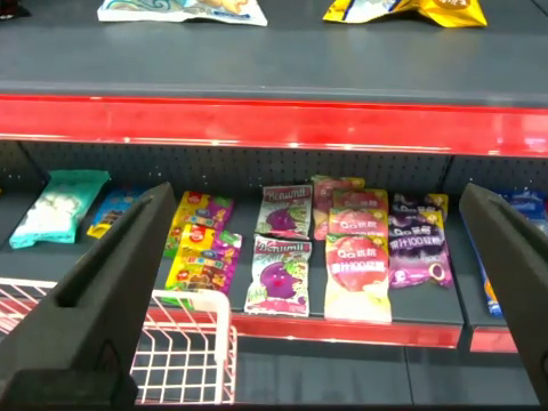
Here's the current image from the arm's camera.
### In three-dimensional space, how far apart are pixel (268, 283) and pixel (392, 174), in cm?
It's about 35.0 cm.

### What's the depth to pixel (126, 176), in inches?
About 33.8 in from the camera.

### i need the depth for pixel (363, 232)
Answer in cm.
Looks like 69.7 cm.

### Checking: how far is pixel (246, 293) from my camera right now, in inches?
Somewhere near 25.4 in.

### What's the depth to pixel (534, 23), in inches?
Estimated at 16.2 in.

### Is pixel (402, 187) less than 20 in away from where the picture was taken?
no

